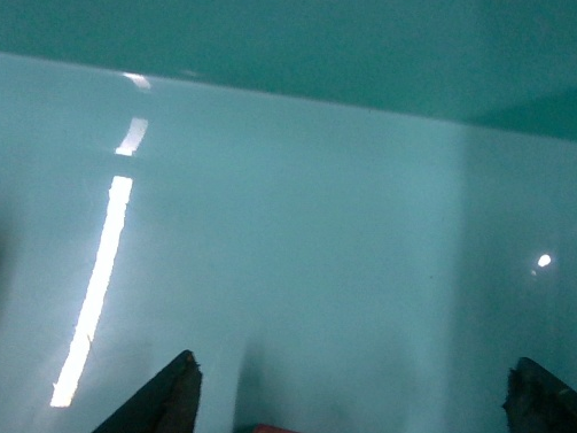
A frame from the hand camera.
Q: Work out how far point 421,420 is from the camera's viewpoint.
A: 0.117 m.
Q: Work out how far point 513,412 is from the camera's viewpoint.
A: 0.093 m.
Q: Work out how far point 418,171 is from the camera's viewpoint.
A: 0.131 m.
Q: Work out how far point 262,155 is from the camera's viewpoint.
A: 0.133 m.
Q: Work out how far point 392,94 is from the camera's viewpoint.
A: 0.126 m.
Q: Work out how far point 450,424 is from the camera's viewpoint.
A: 0.116 m.
